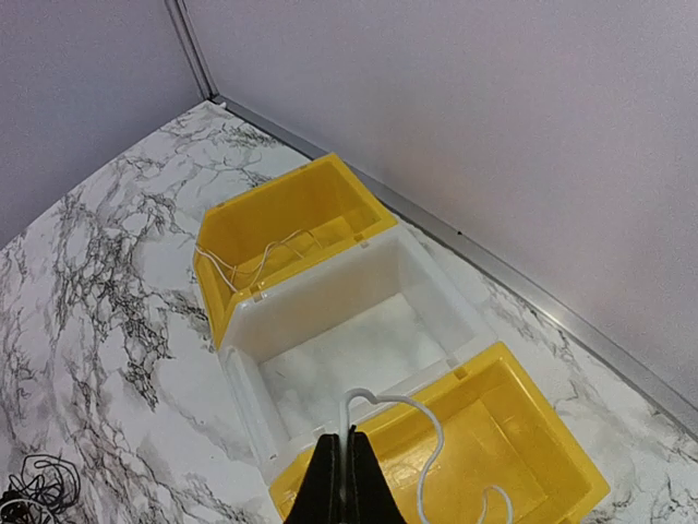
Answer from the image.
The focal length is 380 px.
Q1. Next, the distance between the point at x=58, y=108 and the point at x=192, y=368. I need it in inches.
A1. 24.6in

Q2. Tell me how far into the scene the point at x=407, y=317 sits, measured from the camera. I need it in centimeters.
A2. 32.4cm

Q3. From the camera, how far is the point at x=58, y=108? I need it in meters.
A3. 0.559m

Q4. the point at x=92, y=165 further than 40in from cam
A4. No

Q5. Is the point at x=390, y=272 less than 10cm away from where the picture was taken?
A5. No

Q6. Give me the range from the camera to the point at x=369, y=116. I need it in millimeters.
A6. 386mm

